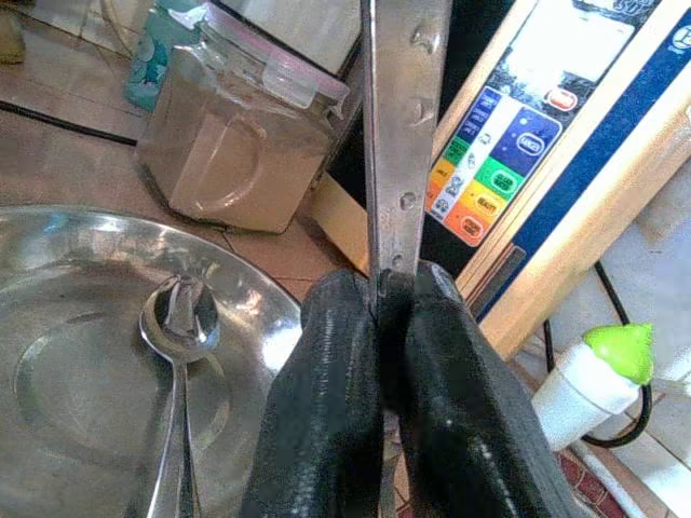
Which is nearer to the camera, would you say: the steel plate near (65, 389) or the spot at pixel (27, 196)?
Comparing the steel plate near (65, 389) with the spot at pixel (27, 196), the nearer to the camera is the steel plate near (65, 389).
Which is farther out, the flat utensil handle near (403, 128) or the spot at pixel (560, 275)?
Of the flat utensil handle near (403, 128) and the spot at pixel (560, 275), the camera is farther from the spot at pixel (560, 275).
Would the spot at pixel (51, 354) be farther from the viewpoint than the spot at pixel (642, 180)?
nope
How far away from the viewer does the spot at pixel (110, 462) sit?
The camera sees the spot at pixel (110, 462) at a depth of 15.8 centimeters.
Need depth of the spot at pixel (69, 216) from the camera.
The z-distance from the camera to the spot at pixel (69, 216) is 20.5 centimeters.
Looking at this photo, what's the depth of the spot at pixel (186, 476)?
The spot at pixel (186, 476) appears at a camera distance of 15.8 centimeters.
how far between the flat utensil handle near (403, 128) and the steel plate near (65, 389)
The 3D distance between the flat utensil handle near (403, 128) and the steel plate near (65, 389) comes to 17.6 centimeters.
